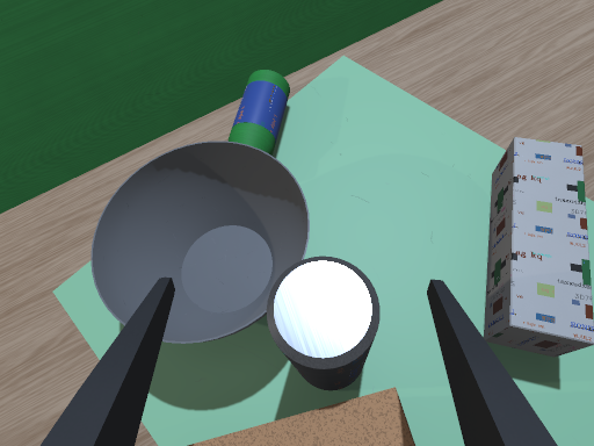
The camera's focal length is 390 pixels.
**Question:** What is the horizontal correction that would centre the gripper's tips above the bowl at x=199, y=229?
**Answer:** 104 millimeters

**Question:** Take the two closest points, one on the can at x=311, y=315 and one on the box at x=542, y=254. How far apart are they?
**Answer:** 88 millimeters

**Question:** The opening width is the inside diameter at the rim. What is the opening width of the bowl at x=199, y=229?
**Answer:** 149 millimeters

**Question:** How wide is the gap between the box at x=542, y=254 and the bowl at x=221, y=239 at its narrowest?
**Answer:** 135 millimeters

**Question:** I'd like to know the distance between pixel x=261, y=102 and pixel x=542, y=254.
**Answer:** 259 millimeters

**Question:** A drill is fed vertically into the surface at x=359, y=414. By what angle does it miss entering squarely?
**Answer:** 0°

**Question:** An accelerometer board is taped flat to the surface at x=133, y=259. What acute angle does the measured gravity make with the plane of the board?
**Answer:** 27°

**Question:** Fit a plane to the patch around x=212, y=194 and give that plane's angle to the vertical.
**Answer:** 30°

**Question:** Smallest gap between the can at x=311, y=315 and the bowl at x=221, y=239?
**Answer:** 7 millimeters

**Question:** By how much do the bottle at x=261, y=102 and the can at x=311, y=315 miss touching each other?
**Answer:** 131 millimeters

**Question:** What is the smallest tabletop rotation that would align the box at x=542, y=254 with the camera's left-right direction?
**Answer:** 75°

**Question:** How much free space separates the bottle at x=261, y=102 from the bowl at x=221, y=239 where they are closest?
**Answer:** 19 millimeters

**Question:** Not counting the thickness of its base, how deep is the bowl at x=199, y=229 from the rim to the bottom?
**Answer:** 72 millimeters

